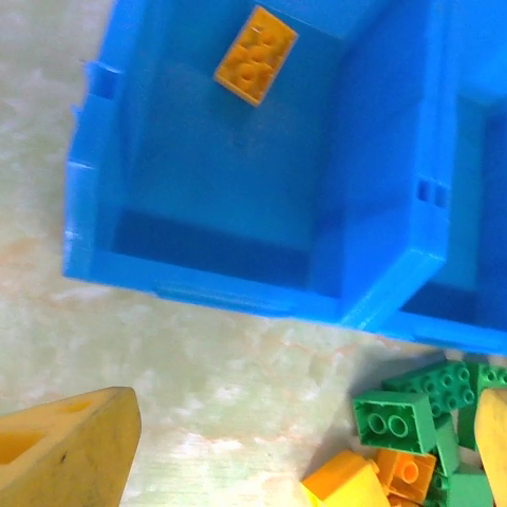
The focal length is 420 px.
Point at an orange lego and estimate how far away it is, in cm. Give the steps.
Pixel: (255, 40)
Endpoints: (234, 41), (278, 70)
Span in pixels = √((278 - 234)² + (70 - 41)²) = 53 px
Real span ≈ 3.4 cm
Depth = focal length × real span / span in pixels = 420 × 3.4 / 53 = 26.9 cm
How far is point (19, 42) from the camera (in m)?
0.239
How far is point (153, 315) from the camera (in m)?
0.247
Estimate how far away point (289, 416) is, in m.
0.271
